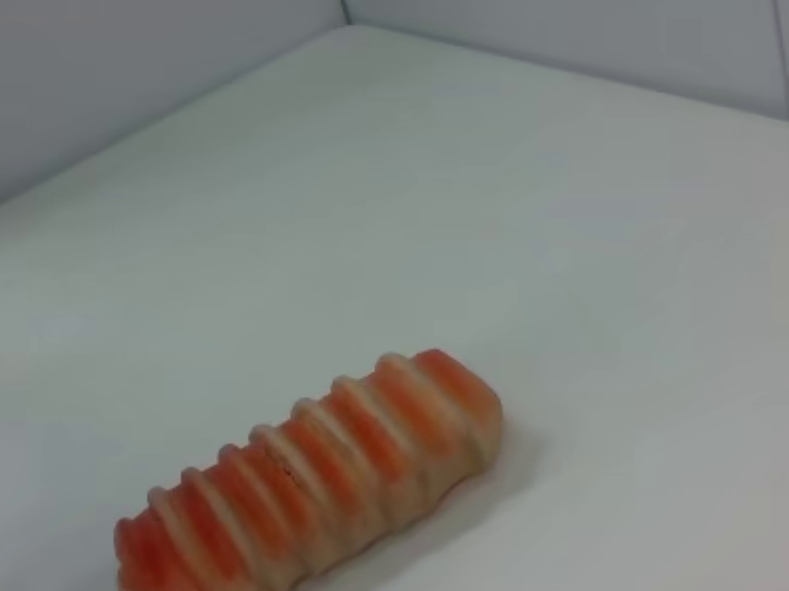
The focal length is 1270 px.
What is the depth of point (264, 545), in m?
0.421
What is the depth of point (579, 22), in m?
0.683
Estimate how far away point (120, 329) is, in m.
0.649
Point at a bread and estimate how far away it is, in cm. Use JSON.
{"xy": [365, 461], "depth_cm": 43.0}
